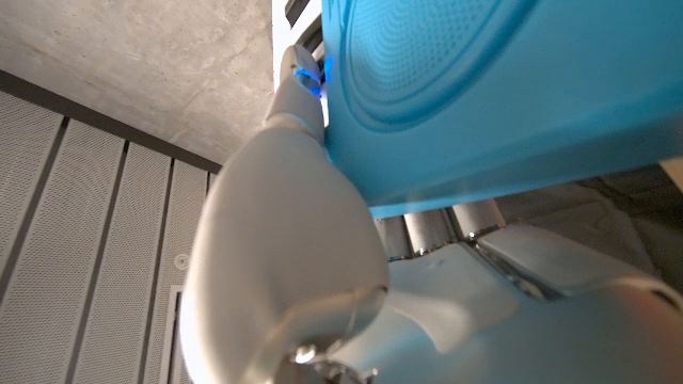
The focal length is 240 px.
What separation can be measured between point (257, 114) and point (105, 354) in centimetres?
108.7

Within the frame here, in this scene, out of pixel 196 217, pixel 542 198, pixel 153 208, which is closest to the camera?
pixel 542 198

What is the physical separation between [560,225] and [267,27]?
42.25 inches

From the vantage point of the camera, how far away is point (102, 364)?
845 millimetres

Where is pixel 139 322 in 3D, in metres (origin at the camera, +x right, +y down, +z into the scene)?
(-0.828, 0.445, 0.962)

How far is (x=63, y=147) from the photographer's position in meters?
0.881

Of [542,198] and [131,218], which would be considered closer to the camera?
[542,198]

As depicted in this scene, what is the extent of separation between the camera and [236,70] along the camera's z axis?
101.7 centimetres

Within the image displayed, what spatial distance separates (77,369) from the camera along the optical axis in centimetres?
79.3

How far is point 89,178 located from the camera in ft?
3.034

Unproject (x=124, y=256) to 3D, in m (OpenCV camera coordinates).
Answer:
(-0.901, 0.200, 0.976)

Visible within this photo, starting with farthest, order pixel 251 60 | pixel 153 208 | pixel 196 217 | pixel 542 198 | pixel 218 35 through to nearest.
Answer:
pixel 196 217 → pixel 153 208 → pixel 251 60 → pixel 218 35 → pixel 542 198

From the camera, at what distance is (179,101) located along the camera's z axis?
1.063m

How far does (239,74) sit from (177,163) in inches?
22.59

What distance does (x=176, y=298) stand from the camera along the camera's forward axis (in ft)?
3.629

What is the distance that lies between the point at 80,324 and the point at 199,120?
2.838 ft

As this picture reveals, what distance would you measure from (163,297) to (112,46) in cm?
92.3

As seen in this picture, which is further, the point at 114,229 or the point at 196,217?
the point at 196,217

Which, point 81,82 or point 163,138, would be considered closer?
point 81,82

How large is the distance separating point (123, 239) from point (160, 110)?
54.0 cm

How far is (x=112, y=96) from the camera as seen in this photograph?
0.966 metres

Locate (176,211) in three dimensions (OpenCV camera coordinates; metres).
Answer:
(-0.841, 0.037, 1.198)

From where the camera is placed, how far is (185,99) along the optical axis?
1.061m
